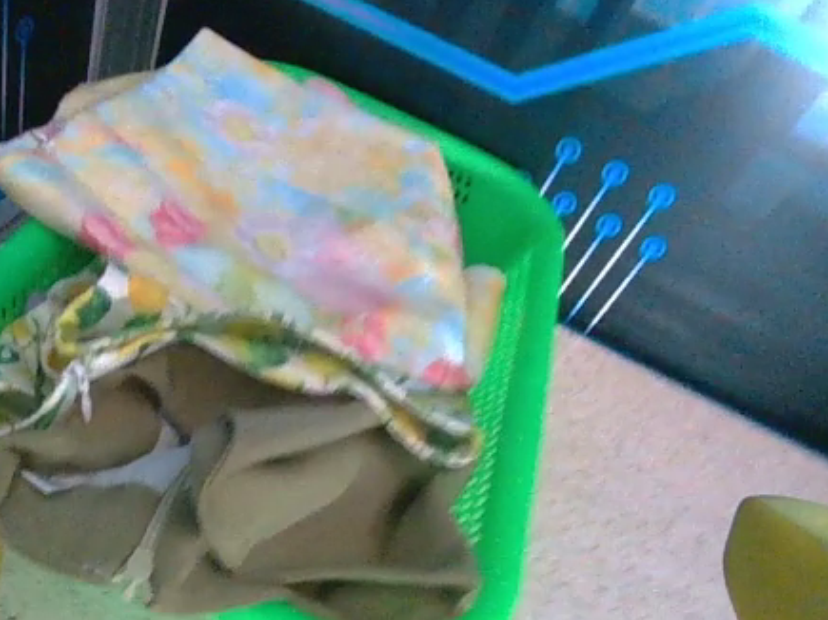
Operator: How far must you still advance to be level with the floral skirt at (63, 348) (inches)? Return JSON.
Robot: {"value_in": 6.1}
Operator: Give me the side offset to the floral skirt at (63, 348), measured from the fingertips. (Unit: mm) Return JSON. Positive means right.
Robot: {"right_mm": -108}
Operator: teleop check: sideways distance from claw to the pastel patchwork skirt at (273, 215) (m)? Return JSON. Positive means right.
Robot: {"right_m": -0.049}
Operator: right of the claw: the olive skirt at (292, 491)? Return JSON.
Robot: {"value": false}
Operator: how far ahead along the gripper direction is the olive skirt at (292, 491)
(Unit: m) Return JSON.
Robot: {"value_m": 0.132}
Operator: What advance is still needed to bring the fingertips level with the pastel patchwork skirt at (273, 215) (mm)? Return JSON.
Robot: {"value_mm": 313}
